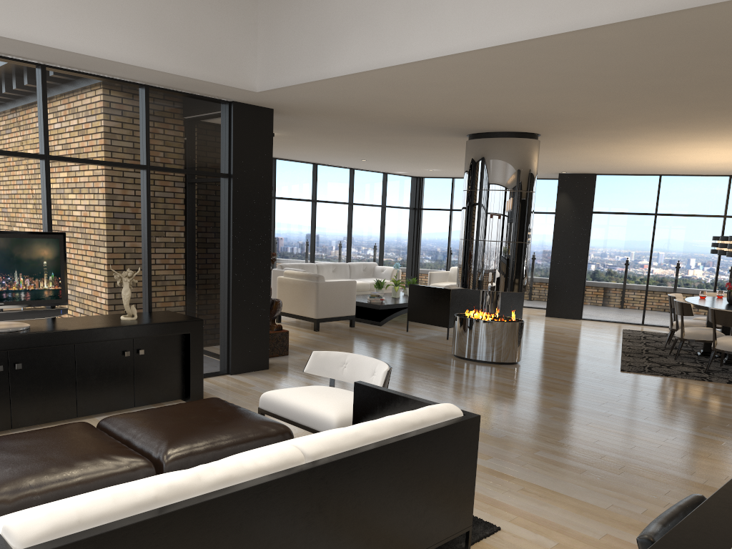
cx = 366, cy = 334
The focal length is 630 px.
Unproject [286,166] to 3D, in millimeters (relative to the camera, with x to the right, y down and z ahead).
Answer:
(-1472, -3118, 11657)

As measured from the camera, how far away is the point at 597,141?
25.2 feet

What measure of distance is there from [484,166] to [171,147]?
3.57 metres

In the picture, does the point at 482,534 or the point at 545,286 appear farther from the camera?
the point at 545,286

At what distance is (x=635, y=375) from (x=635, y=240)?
506 centimetres

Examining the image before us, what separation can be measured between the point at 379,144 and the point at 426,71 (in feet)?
14.1

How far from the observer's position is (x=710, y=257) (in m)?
11.2

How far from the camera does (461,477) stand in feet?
9.60

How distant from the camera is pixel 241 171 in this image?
6304 millimetres

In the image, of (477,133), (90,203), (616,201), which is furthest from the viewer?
(616,201)

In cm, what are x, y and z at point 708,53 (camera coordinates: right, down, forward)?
(211, -173, 388)

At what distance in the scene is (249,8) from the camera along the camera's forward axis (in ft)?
18.0

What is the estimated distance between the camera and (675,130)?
667 cm

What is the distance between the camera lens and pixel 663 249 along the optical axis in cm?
1146

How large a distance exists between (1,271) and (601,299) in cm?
1030

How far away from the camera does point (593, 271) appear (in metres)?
12.0

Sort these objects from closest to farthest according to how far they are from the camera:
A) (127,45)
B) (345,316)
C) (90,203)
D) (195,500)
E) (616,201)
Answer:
(195,500) → (127,45) → (90,203) → (345,316) → (616,201)

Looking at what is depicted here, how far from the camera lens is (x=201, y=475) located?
2.01m

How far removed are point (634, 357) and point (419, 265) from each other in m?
6.84

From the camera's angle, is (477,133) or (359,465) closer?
(359,465)

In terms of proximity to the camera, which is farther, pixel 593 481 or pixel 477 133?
pixel 477 133

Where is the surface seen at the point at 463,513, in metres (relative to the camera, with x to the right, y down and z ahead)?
(0.46, 0.85, 2.99)

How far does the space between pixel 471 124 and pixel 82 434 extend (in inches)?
206
